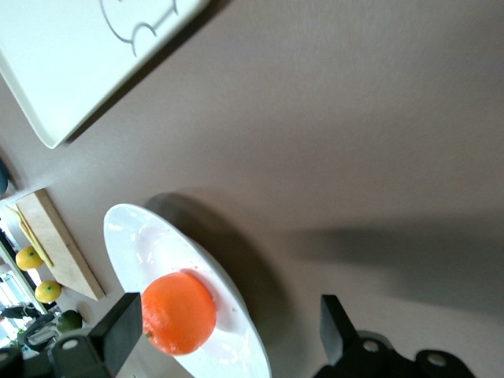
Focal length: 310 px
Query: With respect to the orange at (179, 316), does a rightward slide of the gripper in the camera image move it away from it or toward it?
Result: Away from it
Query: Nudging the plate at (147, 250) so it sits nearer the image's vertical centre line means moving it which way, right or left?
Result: Right
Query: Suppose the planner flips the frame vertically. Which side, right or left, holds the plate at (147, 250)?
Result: Left
